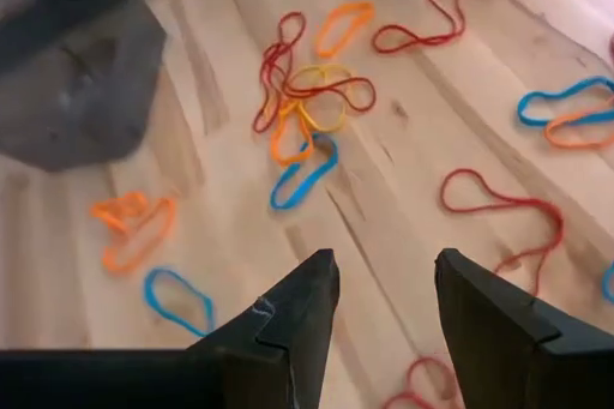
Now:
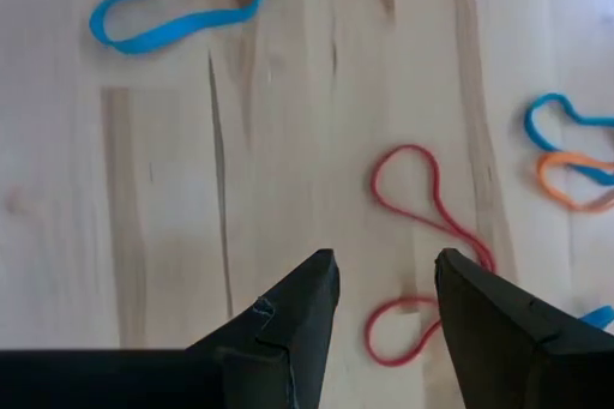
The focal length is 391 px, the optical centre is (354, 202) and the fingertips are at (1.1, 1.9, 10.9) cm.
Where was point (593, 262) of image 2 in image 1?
out of view
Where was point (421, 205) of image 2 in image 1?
[482, 199]
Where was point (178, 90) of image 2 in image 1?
[318, 213]
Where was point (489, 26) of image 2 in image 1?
[464, 87]
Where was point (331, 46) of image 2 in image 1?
[382, 148]
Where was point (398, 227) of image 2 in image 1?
[475, 219]
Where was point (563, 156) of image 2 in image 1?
[561, 120]
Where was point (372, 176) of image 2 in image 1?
[442, 201]
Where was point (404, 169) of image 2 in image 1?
[458, 186]
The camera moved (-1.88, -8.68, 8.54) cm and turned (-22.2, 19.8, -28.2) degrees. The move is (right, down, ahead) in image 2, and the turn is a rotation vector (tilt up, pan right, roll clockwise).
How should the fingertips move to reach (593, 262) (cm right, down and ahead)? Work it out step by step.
Same point in image 1: out of view, so can't triangulate
Depth by eye ≈ 20.9 cm
Right of the camera = (x − centre x) × depth / focal length = (593 − 354) × 20.9 / 391 = 12.8 cm
Down from the camera = (y − centre y) × depth / focal length = (262 − 202) × 20.9 / 391 = 3.2 cm
From the fingertips = (right, down, depth) − fingertips = (12.8, 3.2, 20.9) − (1.1, 1.9, 10.9) = (11.7, 1.3, 10.0) cm
Between the fingers? no
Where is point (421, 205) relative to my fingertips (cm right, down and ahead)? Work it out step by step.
Same point in image 1: (482, 199)
Lens distortion: small
With the camera's turn undone = (482, 199) rotated by (22.2, -19.8, 28.2) degrees = (373, 79)
Parallax in y = 79 − 205 = -126 px
Pixels from centre = 79 − 202 = -123 px
Depth = (focal length × move down − pixels from centre × move ahead) / parallax = (391 × (-8.68) − (-123) × 8.54) / (-126) = (-3393.88 − (-1050.42)) / (-126) = -2343.46 / (-126) = 18.6 cm
Right of the camera = (x − centre x) × depth / focal length = (421 − 354) × 18.6 / 391 = 3.2 cm
Down from the camera = (y − centre y) × depth / focal length = (205 − 202) × 18.6 / 391 = 0.1 cm
From the fingertips = (right, down, depth) − fingertips = (3.2, 0.1, 18.6) − (1.1, 1.9, 10.9) = (2.1, -1.8, 7.7) cm
Between the fingers? no
